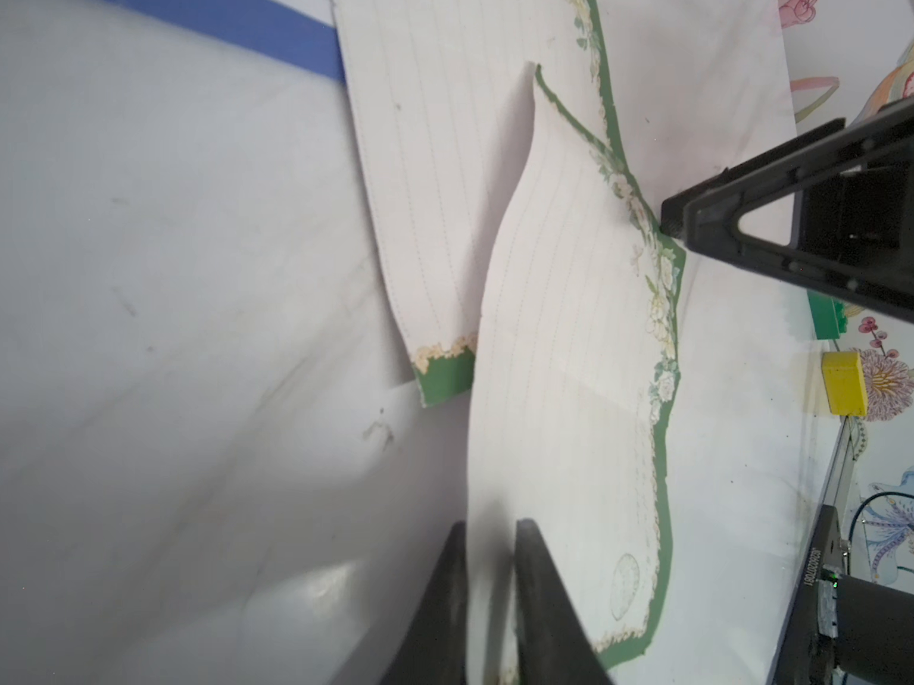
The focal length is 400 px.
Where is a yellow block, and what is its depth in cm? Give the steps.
Pixel: (842, 368)
Edges: (839, 352), (849, 414)
Span in pixels = √((849 - 839)² + (414 - 352)²) = 63 px
Real span ≈ 6.7 cm
Distance from the camera = focal length × real span / span in pixels = 400 × 6.7 / 63 = 42.5 cm
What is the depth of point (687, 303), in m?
0.204
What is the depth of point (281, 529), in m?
0.073
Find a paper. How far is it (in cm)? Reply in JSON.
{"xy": [445, 38], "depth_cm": 10.6}
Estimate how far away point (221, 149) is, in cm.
7.0
